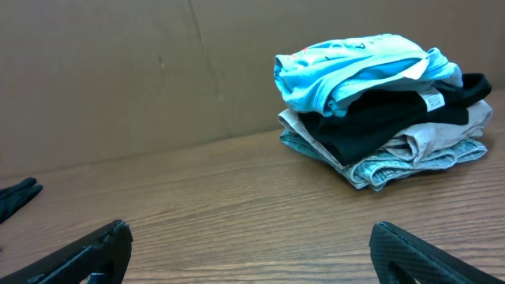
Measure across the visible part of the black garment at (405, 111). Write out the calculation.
Actual size ≈ 24.1 cm
Opposite edges: (318, 141), (488, 83)
Size in the image = √((488 - 318)² + (141 - 83)²) = 180 px
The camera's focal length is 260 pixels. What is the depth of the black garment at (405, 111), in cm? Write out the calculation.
Depth = focal length × actual size / size in the image = 260 × 24.1 / 180 = 34.8 cm
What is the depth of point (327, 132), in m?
0.355
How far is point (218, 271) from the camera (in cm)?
30.5
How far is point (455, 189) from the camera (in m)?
0.329
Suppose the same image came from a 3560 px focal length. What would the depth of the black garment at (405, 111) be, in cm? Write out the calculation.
Depth = focal length × actual size / size in the image = 3560 × 24.1 / 180 = 476.6 cm
